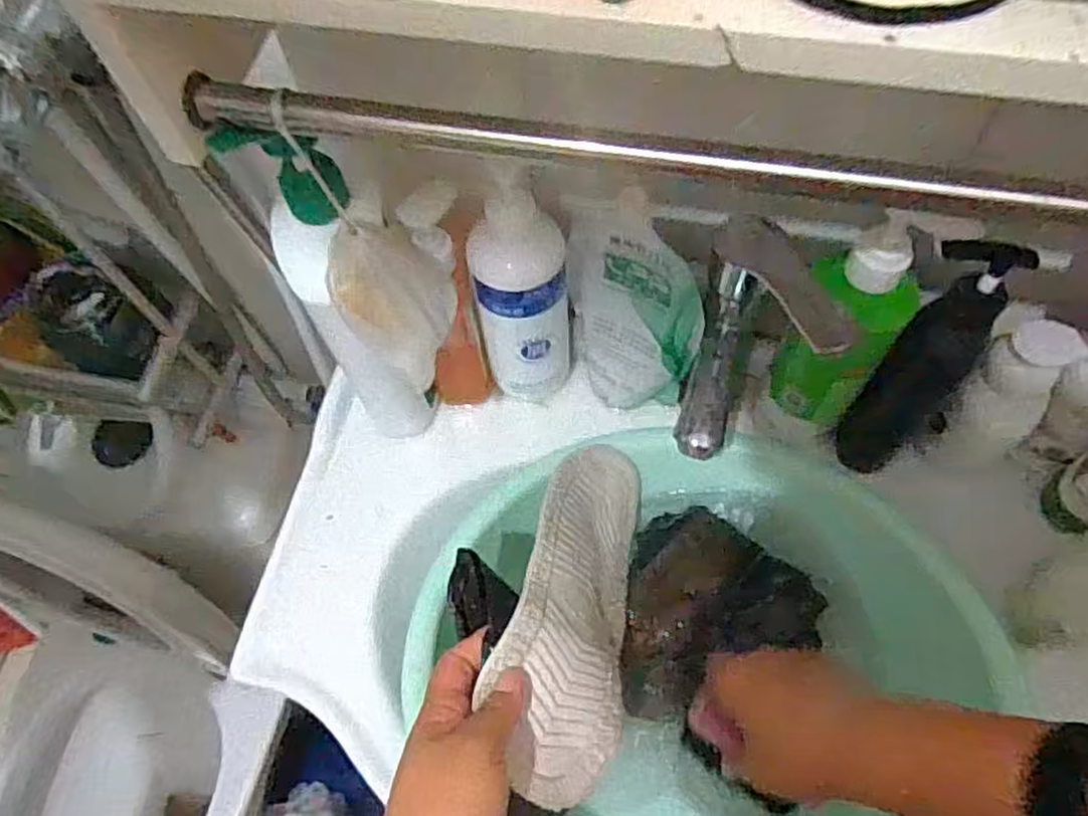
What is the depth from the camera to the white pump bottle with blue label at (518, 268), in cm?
50.3
